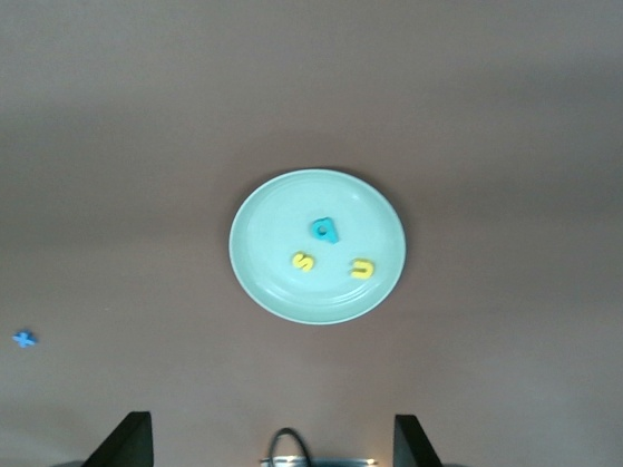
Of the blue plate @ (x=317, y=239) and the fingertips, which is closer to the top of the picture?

The blue plate @ (x=317, y=239) is nearer the top of the picture than the fingertips.

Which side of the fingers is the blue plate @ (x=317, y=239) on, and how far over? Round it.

My estimate is 3 cm to the right.

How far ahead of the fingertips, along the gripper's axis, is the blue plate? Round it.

Roughly 34 cm.

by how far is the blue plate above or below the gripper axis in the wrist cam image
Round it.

Shift 6 cm up to line up.

